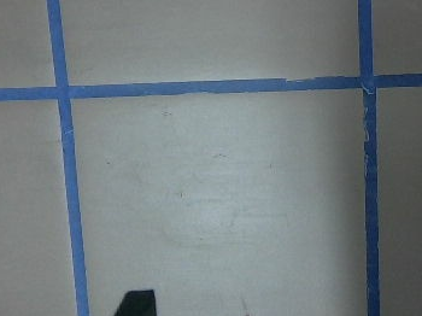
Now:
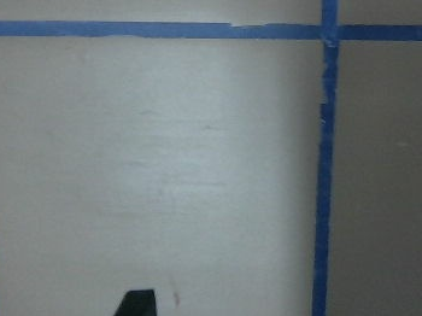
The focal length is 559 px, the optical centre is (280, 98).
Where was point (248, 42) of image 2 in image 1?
[301, 93]
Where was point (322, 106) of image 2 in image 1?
[366, 144]
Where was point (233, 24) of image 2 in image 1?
[288, 79]
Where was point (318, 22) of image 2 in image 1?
[358, 73]
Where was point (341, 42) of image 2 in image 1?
[378, 90]
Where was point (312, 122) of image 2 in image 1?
[358, 157]
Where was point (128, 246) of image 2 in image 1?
[204, 274]
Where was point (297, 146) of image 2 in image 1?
[346, 179]
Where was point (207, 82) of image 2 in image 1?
[268, 128]
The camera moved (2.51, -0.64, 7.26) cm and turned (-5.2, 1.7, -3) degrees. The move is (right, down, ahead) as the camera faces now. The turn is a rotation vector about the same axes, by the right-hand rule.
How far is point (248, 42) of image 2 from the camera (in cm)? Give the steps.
Match in image 1: (301, 93)
Lens distortion: small
Corrected for the turn = (301, 93) rotated by (5.2, -1.7, 3) degrees = (286, 43)
Parallax in x = 286 - 248 = 38 px
Pixels from centre = 286 - 280 = 6 px
Depth = (focal length × move right - pixels from centre × move ahead) / parallax = (559 × 2.51 - 6 × 7.26) / 38 = (1403.09 - 43.56) / 38 = 1359.53 / 38 = 35.8 cm
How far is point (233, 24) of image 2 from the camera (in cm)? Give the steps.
Match in image 1: (288, 79)
Lens distortion: small
Corrected for the turn = (288, 79) rotated by (5.2, -1.7, 3) degrees = (274, 28)
Parallax in x = 274 - 233 = 41 px
Pixels from centre = 274 - 280 = -6 px
Depth = (focal length × move right - pixels from centre × move ahead) / parallax = (559 × 2.51 - (-6) × 7.26) / 41 = (1403.09 - (-43.56)) / 41 = 1446.65 / 41 = 35.3 cm
